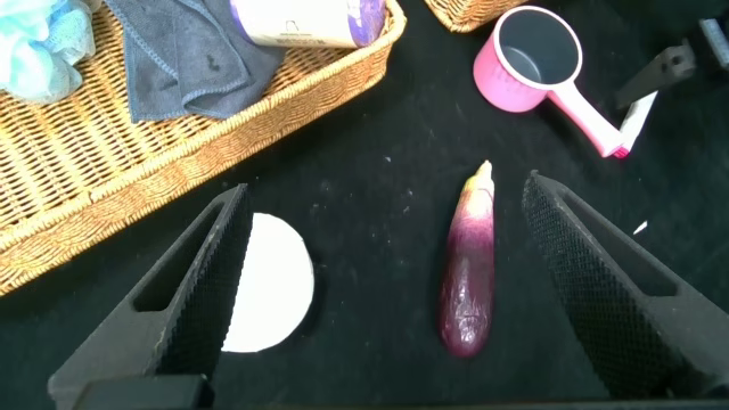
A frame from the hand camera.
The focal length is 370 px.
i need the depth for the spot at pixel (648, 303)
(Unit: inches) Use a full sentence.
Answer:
The spot at pixel (648, 303) lies at roughly 2.9 inches from the camera.
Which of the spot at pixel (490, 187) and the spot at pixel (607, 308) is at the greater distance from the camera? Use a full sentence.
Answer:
Of the two, the spot at pixel (490, 187) and the spot at pixel (607, 308), the farther is the spot at pixel (490, 187).
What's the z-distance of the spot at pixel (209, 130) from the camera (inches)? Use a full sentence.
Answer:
The camera is separated from the spot at pixel (209, 130) by 9.9 inches.
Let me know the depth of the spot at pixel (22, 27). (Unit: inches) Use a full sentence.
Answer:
The spot at pixel (22, 27) is at a depth of 9.7 inches.
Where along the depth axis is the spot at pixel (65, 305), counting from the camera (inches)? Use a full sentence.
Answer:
The estimated depth of the spot at pixel (65, 305) from the camera is 10.6 inches.
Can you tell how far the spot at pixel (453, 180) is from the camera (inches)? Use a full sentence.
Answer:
The photo places the spot at pixel (453, 180) at a depth of 13.4 inches.
